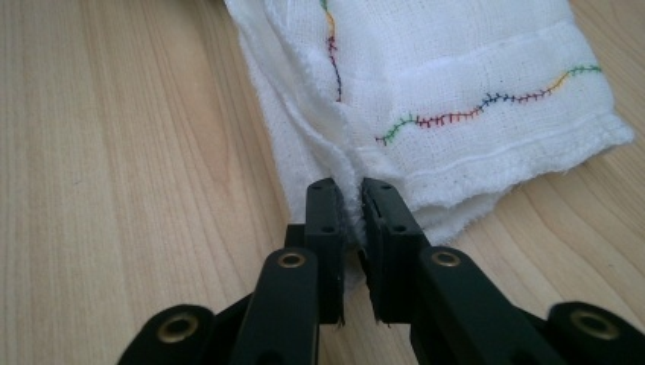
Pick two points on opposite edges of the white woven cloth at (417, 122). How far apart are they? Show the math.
Real span ≈ 12.5 cm
Endpoints: (266, 122), (621, 122)
Span in the image = 621 - 266 = 355 px
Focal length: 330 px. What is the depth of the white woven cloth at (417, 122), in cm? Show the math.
Depth = focal length * real span / span in the image = 330 * 12.5 / 355 = 11.6 cm
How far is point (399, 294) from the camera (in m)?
0.08
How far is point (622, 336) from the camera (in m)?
0.05
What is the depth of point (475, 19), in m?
0.11
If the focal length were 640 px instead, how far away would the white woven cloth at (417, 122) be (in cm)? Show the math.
Depth = focal length * real span / span in the image = 640 * 12.5 / 355 = 22.5 cm
